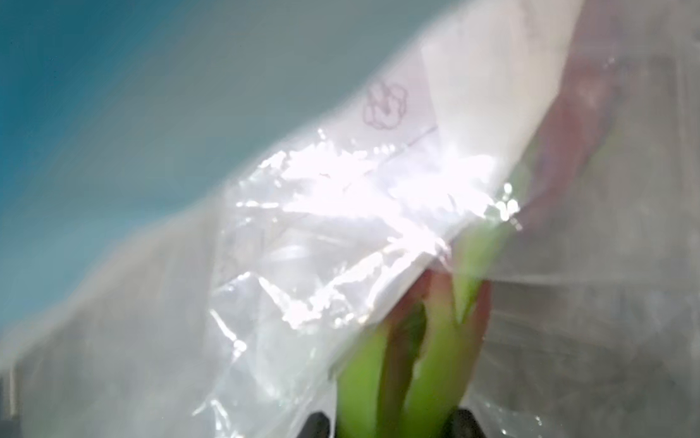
Please report the distance between the lens and the surface at x=690, y=303. I need it in mm.
=> 122 millimeters
Please report the distance between the lens and the surface at x=529, y=278. I need it in mm.
=> 144 millimeters
Please report the distance between the lens and the surface at x=147, y=315. I need it in mm.
=> 216 millimeters
Please report the distance between the lens and the surface at x=231, y=299. I need it in mm.
=> 196 millimeters
Please report the distance between the lens and the surface at x=551, y=425. I need it in mm.
=> 131 millimeters
